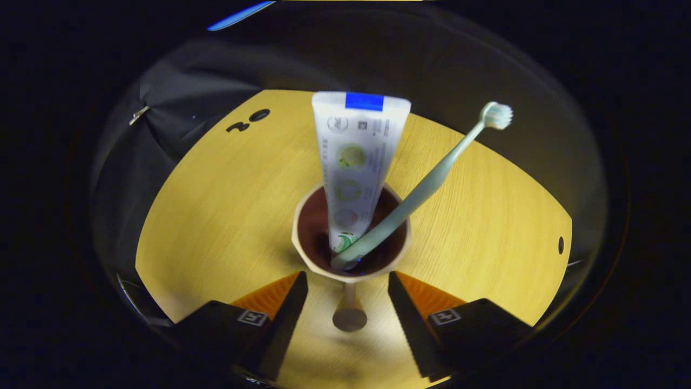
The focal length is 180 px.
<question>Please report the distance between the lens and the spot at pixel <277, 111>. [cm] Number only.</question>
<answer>44</answer>
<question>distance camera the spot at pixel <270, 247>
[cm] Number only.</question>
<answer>28</answer>
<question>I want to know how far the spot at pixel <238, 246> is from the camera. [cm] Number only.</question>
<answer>28</answer>
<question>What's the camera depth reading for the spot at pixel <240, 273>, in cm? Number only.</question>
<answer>25</answer>
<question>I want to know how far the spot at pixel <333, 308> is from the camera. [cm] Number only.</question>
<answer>22</answer>
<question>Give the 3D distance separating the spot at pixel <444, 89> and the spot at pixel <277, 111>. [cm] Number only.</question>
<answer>47</answer>
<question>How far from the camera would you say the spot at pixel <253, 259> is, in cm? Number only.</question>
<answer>27</answer>
